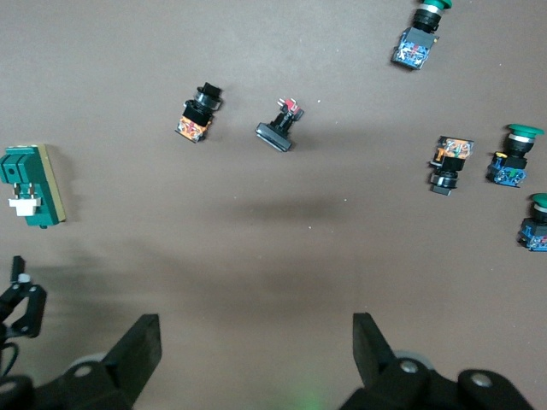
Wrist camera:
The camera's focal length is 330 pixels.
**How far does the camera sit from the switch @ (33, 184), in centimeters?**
47.6

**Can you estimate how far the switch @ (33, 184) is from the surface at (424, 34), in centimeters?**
56.1

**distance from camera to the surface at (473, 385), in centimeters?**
9.3

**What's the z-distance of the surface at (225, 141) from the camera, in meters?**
0.472

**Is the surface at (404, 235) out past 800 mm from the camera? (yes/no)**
no

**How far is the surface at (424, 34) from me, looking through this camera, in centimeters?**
38.6

